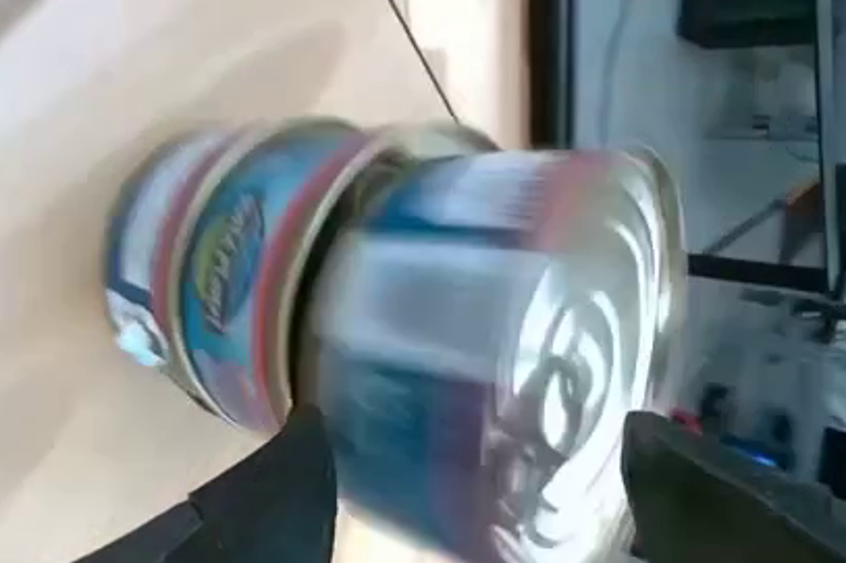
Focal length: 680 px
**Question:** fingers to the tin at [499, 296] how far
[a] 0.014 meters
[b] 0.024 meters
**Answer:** b

